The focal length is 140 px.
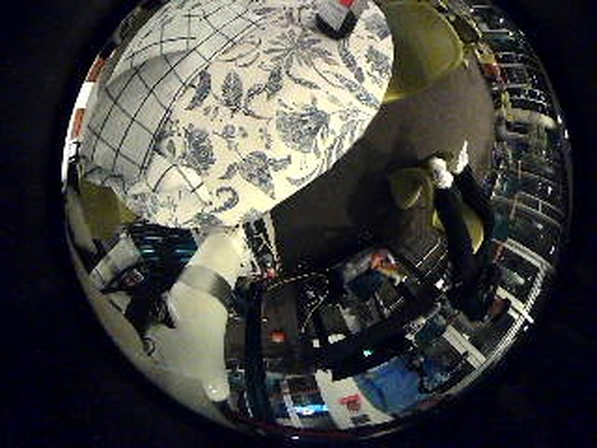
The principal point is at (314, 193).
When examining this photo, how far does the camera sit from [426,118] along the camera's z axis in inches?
46.14

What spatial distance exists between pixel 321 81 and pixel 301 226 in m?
1.04

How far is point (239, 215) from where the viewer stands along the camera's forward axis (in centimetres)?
22.6

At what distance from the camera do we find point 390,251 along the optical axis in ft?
3.08

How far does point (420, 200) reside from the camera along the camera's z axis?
138.1cm

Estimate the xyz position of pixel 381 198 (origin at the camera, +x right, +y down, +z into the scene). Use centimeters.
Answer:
(59.3, 11.0, 124.1)

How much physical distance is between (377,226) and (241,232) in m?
1.30

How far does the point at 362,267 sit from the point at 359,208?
50.8 cm

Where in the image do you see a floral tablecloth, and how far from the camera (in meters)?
[280, 112], 0.207 meters

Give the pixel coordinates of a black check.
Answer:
(140, 103)

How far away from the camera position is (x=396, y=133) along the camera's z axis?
113.5 cm

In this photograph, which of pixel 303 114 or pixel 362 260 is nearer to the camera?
pixel 303 114

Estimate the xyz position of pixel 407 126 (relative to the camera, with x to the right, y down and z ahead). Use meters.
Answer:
(0.862, -0.585, 1.143)

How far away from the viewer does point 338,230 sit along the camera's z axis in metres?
1.20

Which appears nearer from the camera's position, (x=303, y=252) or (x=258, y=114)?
(x=258, y=114)

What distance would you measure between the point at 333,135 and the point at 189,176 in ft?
0.80

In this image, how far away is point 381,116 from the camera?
107.2 cm

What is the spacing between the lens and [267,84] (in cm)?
19.1
